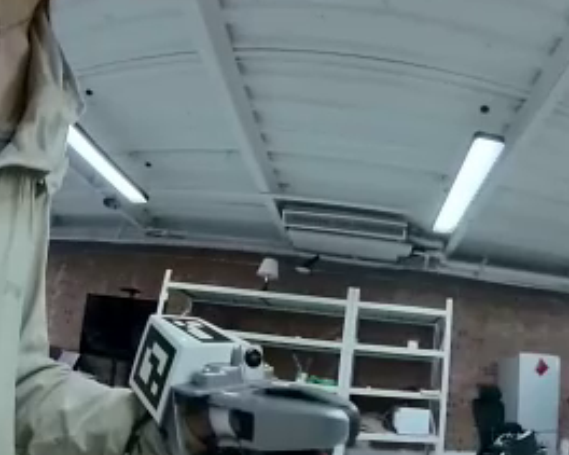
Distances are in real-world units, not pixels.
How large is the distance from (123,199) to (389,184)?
3.26 meters

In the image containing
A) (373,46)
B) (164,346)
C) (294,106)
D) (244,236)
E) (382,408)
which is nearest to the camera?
(164,346)

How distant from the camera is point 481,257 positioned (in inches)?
148.81

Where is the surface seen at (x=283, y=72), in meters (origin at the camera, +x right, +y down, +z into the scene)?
(-0.051, -1.035, 2.268)

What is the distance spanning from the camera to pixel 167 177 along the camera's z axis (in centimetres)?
384.0

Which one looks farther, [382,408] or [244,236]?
[244,236]

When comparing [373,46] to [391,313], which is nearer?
[373,46]

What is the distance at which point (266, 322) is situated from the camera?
3.85m

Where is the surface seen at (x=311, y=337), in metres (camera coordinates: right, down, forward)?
(0.261, 1.236, 3.640)

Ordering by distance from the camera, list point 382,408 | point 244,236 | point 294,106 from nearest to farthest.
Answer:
point 294,106
point 382,408
point 244,236

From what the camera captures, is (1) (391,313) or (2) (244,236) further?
(2) (244,236)

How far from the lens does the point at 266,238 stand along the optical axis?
4.43 m

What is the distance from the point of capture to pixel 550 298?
10.440ft

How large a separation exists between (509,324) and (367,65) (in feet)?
10.85

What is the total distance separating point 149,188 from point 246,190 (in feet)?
4.04

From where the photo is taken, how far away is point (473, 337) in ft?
10.60

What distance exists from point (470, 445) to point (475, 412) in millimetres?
998

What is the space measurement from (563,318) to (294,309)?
3.50m

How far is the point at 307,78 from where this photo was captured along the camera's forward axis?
2.26 meters

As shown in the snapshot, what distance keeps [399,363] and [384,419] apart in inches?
26.49

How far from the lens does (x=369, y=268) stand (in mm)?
3893

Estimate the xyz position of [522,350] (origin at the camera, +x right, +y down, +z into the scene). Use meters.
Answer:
(2.812, 1.411, 3.001)

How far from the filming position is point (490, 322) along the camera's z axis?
3.26 metres
